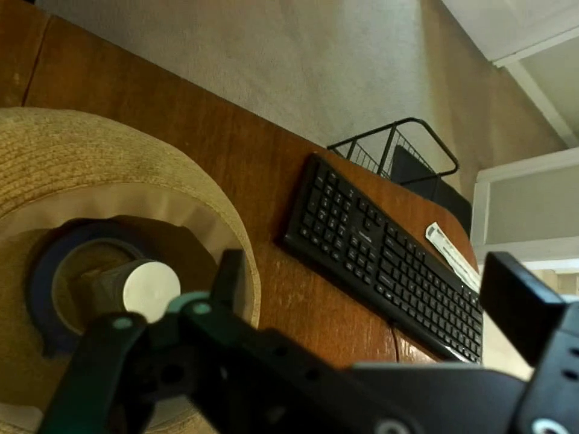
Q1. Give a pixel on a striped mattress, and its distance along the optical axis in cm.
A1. I'd need a view that shows the striped mattress, and this one doesn't.

Q2. what is distance of the black keyboard located at 384,253 to the camera
A2. Around 61 cm.

